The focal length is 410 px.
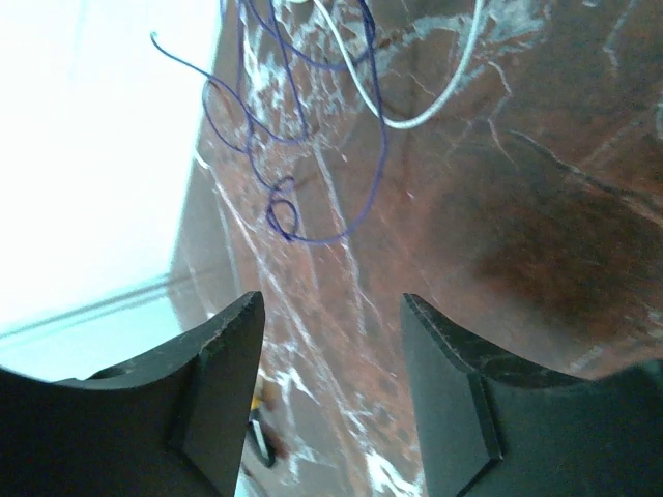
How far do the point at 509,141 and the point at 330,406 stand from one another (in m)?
0.218

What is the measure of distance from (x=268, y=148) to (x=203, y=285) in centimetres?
26.8

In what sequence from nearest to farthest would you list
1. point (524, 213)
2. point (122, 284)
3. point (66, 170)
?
point (524, 213)
point (66, 170)
point (122, 284)

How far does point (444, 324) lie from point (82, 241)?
49.8cm

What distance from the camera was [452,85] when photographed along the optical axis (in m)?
0.133

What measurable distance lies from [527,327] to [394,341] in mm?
75

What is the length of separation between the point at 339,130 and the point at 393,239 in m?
0.056

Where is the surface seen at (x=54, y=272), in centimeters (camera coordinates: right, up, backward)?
(-36.1, -2.7, -51.9)

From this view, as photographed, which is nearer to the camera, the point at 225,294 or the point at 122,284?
the point at 225,294

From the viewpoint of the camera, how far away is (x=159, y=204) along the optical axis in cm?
48.5

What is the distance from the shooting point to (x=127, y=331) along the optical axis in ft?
2.289

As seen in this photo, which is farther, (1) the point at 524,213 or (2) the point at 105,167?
(2) the point at 105,167

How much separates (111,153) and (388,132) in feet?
0.997

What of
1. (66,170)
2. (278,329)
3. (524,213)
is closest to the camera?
(524,213)

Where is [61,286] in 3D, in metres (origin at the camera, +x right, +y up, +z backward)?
(-0.385, -0.049, -0.568)

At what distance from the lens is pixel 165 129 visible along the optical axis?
1.207ft

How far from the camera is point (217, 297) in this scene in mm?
439

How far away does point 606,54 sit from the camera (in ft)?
0.315

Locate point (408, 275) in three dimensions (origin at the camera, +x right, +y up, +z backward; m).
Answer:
(0.032, -0.011, -0.177)

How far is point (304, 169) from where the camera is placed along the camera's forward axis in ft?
0.728

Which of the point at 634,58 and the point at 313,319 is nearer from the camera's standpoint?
the point at 634,58

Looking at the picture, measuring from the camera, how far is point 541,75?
10.9 centimetres

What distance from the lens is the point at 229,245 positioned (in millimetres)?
356
